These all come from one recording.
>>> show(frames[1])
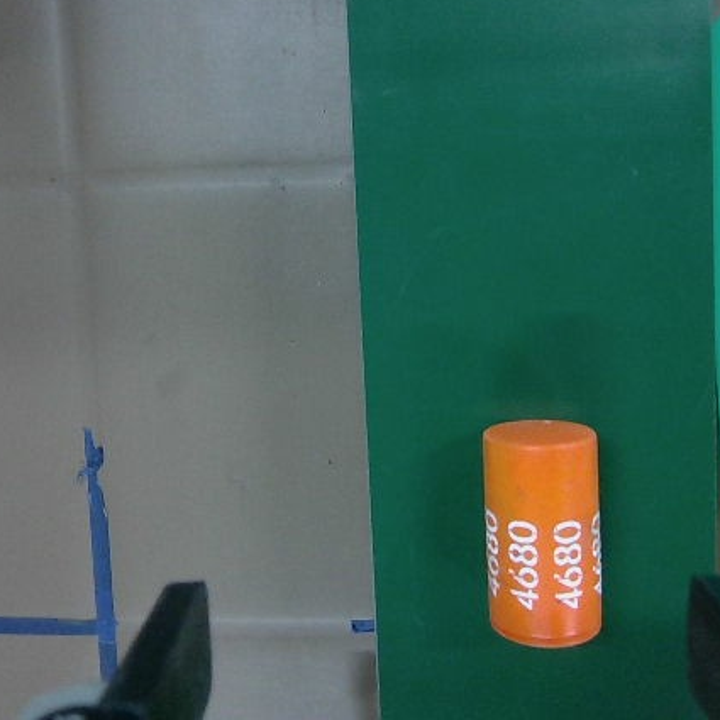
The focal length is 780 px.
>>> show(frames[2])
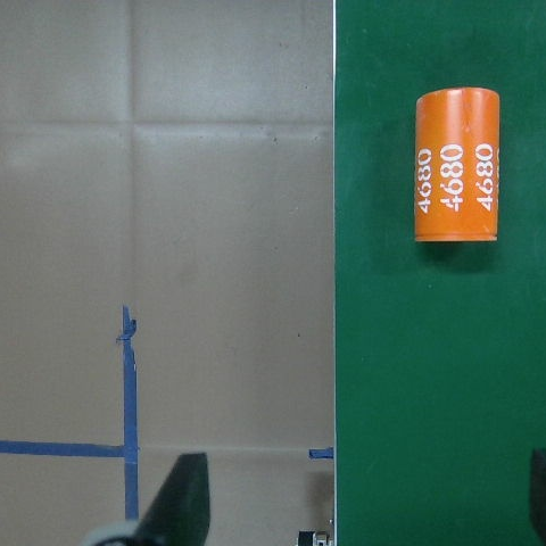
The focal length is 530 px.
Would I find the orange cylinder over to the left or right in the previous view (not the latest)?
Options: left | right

right

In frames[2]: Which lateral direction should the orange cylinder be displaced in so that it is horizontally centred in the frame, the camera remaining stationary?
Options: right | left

left

